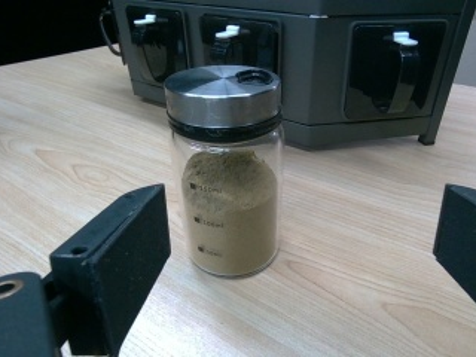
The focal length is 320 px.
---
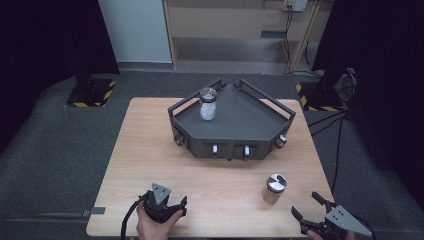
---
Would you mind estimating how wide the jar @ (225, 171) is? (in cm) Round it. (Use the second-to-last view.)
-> 5 centimeters.
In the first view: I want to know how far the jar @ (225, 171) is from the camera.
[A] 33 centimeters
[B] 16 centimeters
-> [B]
